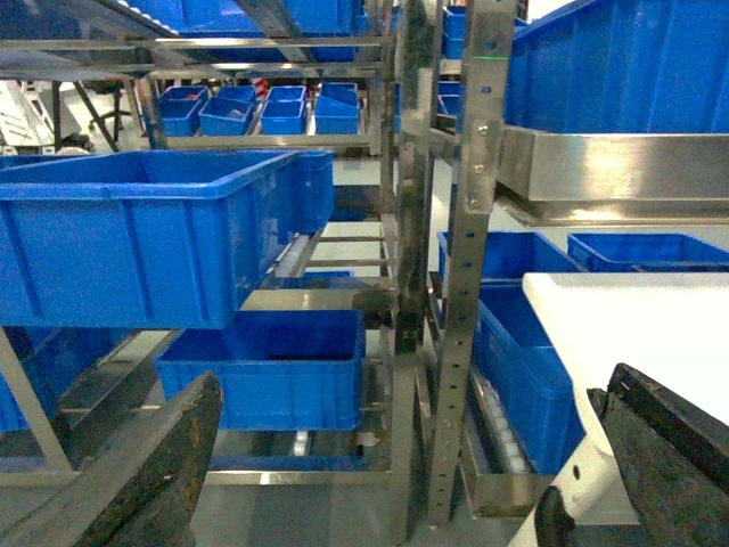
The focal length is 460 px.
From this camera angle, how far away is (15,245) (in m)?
0.497

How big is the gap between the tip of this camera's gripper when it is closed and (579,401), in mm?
413

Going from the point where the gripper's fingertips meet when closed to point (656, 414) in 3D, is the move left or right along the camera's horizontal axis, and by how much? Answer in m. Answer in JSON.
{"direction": "right", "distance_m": 0.043}

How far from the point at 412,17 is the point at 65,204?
431 mm

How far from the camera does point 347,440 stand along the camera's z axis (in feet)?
4.263

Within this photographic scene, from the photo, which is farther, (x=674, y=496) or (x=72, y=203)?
(x=72, y=203)

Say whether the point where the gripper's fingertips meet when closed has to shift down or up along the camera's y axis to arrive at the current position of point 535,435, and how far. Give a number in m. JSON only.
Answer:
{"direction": "down", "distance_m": 0.235}

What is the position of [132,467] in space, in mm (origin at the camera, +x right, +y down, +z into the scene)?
(-37, 28, 69)

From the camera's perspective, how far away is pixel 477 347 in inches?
42.38

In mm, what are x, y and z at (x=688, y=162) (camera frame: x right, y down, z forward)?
(333, -131, 493)

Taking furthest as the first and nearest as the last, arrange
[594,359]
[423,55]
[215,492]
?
[215,492] → [423,55] → [594,359]

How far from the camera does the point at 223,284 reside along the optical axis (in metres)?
0.530

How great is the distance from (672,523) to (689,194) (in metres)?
0.535

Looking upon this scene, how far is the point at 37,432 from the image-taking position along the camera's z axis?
2.692ft

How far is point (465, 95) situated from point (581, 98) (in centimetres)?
14.1

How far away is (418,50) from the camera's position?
53.8 centimetres

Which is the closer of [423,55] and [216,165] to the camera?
[423,55]

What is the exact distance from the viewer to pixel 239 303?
58.6 centimetres

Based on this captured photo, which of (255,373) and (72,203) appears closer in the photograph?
(72,203)

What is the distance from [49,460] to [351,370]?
59.1cm

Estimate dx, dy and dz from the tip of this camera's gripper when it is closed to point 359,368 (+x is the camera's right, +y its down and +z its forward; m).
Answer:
(-0.049, 0.156, 0.875)

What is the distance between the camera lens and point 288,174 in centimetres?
86.9

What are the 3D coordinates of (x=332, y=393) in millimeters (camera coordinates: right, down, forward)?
(-96, 228, 959)

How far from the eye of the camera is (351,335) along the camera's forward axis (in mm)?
1242

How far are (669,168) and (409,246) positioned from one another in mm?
326

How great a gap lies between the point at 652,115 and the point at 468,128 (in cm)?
21.1

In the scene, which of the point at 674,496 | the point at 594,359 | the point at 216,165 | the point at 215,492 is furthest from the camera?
the point at 215,492
